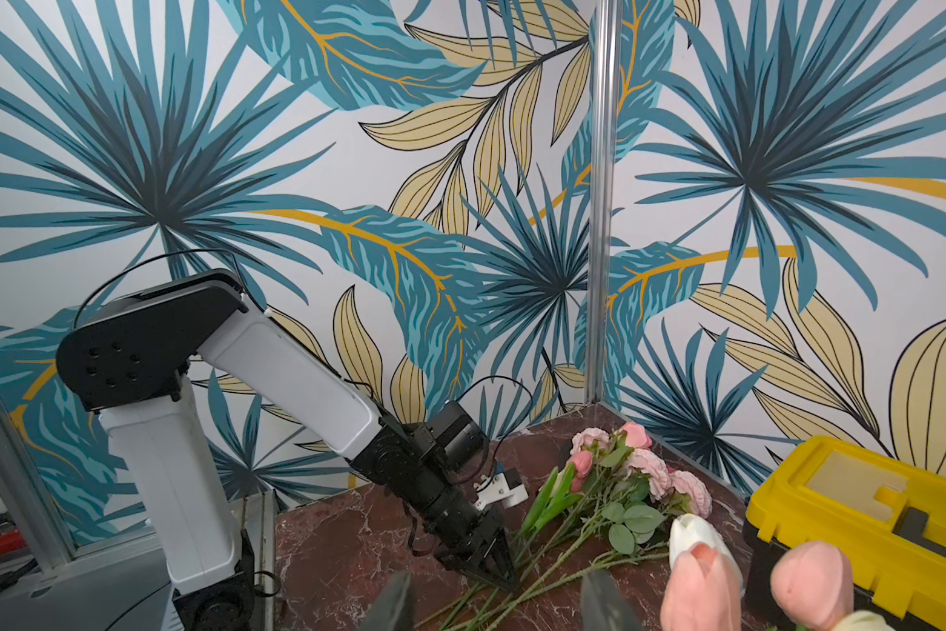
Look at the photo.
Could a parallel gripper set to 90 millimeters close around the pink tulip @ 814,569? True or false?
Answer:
True
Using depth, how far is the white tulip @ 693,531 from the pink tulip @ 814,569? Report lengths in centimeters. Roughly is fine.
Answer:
~6 centimeters
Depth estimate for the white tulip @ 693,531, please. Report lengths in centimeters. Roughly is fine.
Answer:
~24 centimeters
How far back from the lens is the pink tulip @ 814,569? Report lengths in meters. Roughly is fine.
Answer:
~0.21 meters
